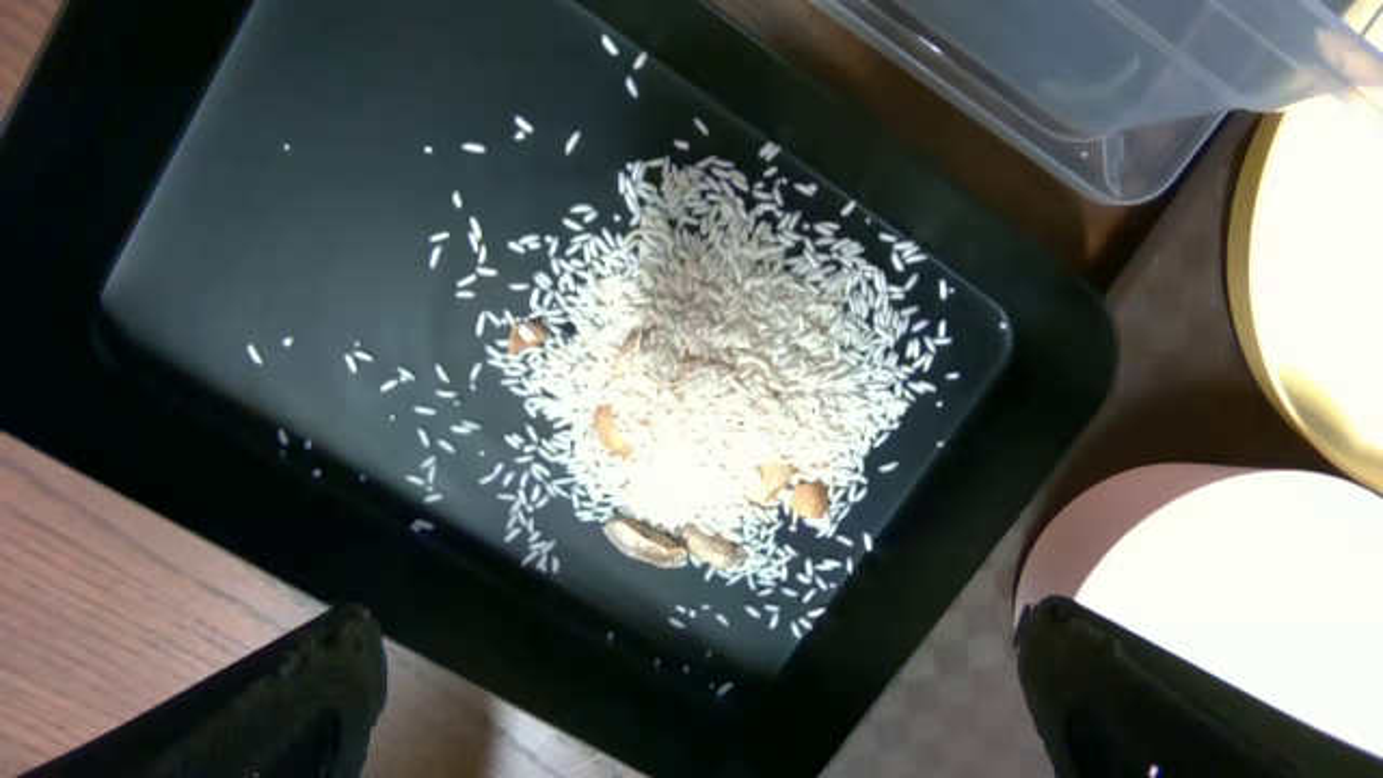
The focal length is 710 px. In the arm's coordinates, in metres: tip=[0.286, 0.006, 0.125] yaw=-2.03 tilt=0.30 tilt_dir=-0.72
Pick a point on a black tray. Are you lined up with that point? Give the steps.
Black tray: pixel (102, 111)
Spot straight below the gripper: (661, 428)
Offset right in the picture ~ -0.145 m
Offset up in the picture ~ 0.089 m
Picture right, in the arm's axes = (cos(yaw), sin(yaw)) = (cos(-2.03), sin(-2.03)) = (-0.443, -0.896)
Picture up, in the arm's axes = (-sin(yaw), cos(yaw)) = (0.896, -0.443)
Move = offset right * picture right + offset up * picture up = -0.145 * (-0.443, -0.896) + 0.089 * (0.896, -0.443) = (0.144, 0.090) m
New position = tip + move = (0.286, 0.006) + (0.144, 0.090) = (0.430, 0.096) m
Distance to move = sqrt(0.144**2 + 0.090**2) = 0.170 m
Lined up (within 0.02 m)? 0.170 >= 0.02, so no
